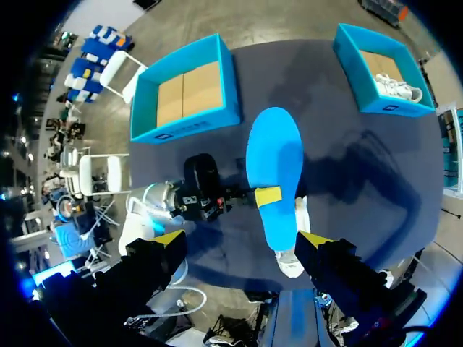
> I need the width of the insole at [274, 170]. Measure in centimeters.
8.1 centimeters
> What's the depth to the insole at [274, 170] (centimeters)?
22.6 centimeters
